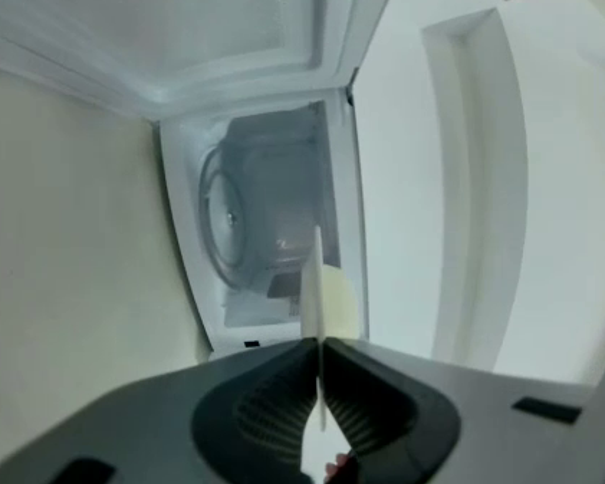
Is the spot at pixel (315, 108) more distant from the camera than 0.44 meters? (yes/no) no
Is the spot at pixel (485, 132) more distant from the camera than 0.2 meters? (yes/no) yes
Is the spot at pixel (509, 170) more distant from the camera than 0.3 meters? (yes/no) yes
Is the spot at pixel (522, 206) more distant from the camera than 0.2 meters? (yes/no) yes
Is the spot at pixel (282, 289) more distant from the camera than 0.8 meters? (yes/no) no
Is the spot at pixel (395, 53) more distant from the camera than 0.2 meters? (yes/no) yes
